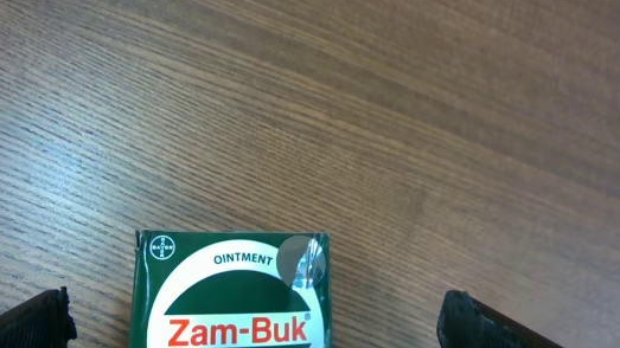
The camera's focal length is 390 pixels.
find the forward offset of the green box at <230, 324> from the fingertips along the approach axis
Answer in centimetres.
Something like 1.3 cm.
by how far is the green box at <230, 324> above or below the gripper axis in the wrist cam image
Answer in centimetres.
1.9 cm down relative to the gripper axis.
How far left or right should I steer the arm to line up with the green box at <230, 324> (centimetres)?
It's 0.7 cm left.
